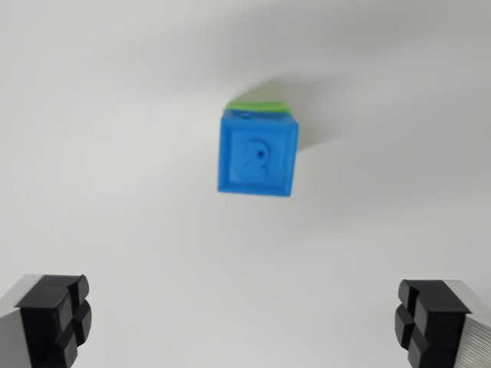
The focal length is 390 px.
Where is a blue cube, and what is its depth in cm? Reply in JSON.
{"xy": [258, 141], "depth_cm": 26.9}
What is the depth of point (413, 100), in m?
0.361
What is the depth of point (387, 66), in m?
0.353
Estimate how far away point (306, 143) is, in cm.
37.4
